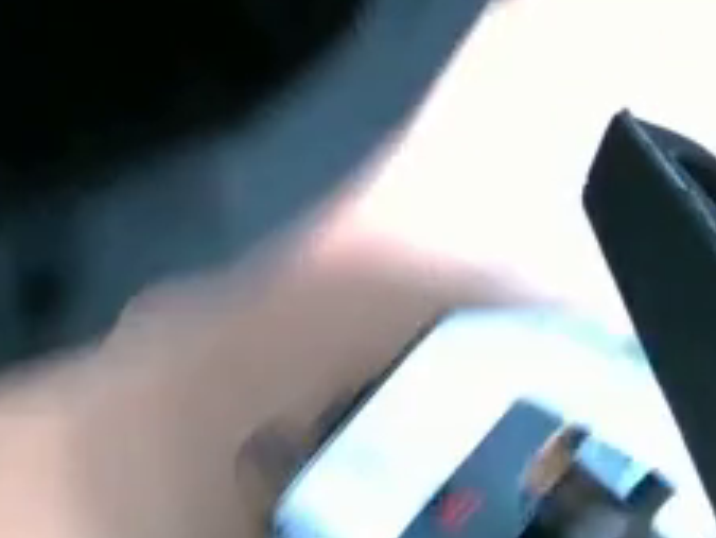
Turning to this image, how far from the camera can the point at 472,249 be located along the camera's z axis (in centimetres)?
132.9

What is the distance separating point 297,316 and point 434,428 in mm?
310

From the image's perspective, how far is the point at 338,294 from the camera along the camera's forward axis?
129.9 cm

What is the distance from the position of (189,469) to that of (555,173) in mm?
582

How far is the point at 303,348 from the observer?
1282mm

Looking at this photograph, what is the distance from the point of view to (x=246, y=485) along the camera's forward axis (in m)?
1.24

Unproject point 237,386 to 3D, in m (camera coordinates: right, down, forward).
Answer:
(-0.150, 0.143, 1.266)

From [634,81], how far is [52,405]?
2.756ft

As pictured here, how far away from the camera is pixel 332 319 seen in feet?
4.24

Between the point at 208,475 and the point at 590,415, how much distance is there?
1.476 feet

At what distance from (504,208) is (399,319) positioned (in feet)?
0.63

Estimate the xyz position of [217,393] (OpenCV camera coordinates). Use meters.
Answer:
(-0.172, 0.151, 1.262)

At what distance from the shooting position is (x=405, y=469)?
1018mm

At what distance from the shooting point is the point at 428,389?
1036 millimetres

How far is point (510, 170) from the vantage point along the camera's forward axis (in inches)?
53.31

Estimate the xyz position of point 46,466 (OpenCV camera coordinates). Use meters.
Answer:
(-0.376, 0.241, 1.224)

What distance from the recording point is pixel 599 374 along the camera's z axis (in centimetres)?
105.6
